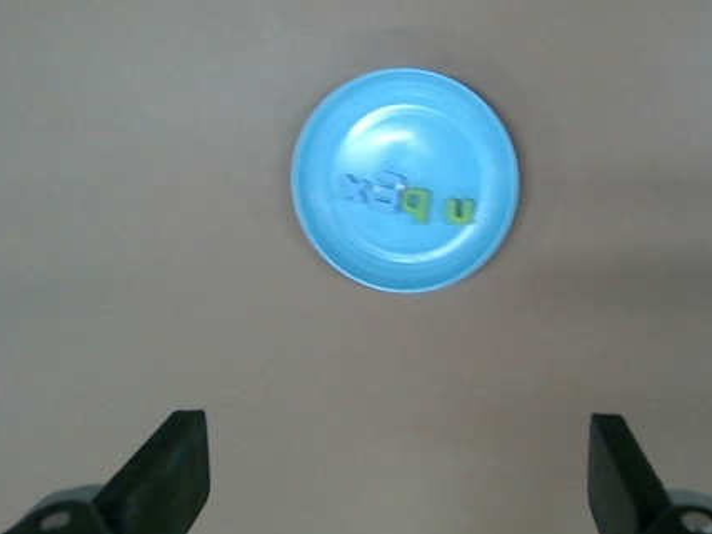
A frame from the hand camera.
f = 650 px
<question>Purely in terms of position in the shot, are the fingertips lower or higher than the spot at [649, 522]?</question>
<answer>higher</answer>
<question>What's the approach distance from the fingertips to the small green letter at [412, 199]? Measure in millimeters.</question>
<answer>434</answer>
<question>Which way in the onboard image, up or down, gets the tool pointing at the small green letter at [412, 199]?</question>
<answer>up</answer>
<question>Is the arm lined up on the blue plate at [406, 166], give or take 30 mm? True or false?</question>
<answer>false</answer>
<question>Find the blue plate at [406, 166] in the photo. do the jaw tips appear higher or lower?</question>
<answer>lower</answer>
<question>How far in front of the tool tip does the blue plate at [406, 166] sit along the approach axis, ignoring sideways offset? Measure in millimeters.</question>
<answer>435</answer>
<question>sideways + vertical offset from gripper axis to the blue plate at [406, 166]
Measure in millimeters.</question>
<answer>left 20, up 61</answer>
